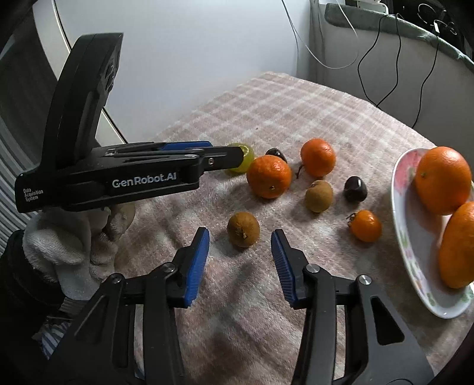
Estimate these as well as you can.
Query: Please work out how wide the brown fruit seen at (243, 229) is.
Result: ~1.0 inches
Query: How far is the brown fruit seen at (243, 229) away from the checked cloth seen at (296, 107)?
Result: ~8.4 inches
Query: Which is closer: the checked cloth seen at (296, 107), the brown fruit seen at (243, 229)?
Result: The brown fruit
